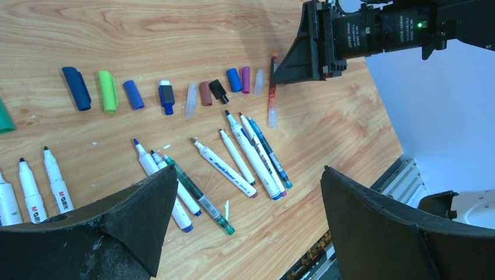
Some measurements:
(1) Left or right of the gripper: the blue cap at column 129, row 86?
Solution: left
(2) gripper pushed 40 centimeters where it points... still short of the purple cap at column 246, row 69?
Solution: no
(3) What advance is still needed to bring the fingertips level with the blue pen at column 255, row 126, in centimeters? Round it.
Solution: 16 centimeters
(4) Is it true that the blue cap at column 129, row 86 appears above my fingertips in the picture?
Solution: yes
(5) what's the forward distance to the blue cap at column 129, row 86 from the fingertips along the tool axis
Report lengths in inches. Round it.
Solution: 5 inches
